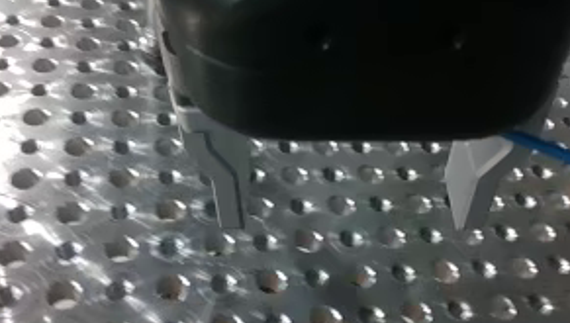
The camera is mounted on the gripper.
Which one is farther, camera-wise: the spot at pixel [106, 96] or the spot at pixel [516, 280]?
The spot at pixel [106, 96].
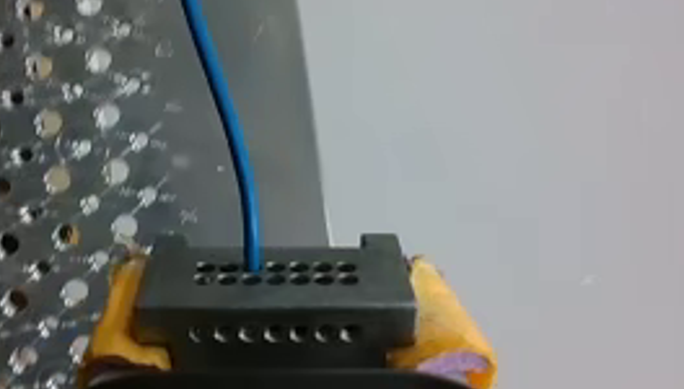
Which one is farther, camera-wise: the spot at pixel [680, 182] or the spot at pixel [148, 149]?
The spot at pixel [680, 182].
